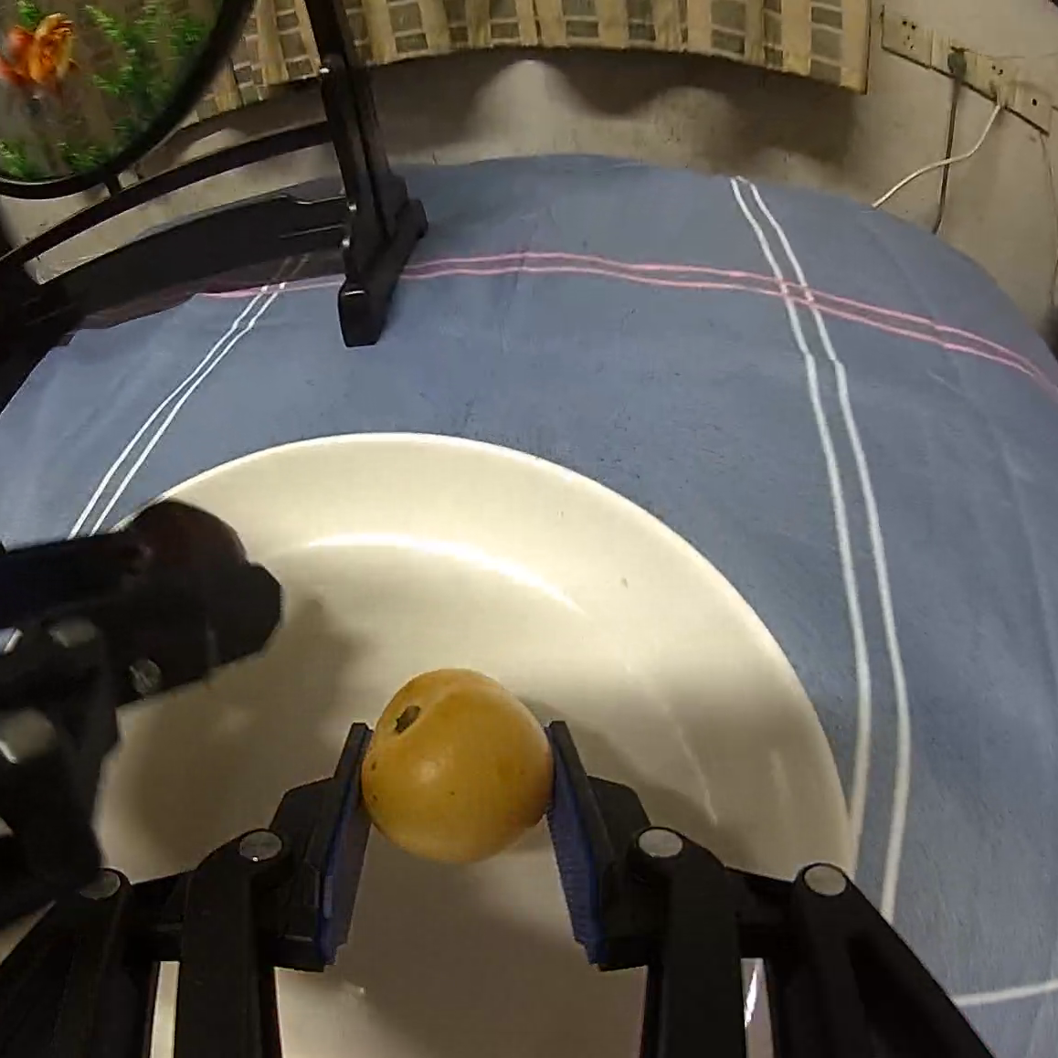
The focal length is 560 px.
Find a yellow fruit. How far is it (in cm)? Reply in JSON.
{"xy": [457, 765], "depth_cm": 9.2}
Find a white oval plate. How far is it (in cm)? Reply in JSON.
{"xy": [461, 1049], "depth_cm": 10.3}
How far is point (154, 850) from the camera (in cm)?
13.9
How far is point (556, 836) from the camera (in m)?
0.097
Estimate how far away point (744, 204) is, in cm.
26.5
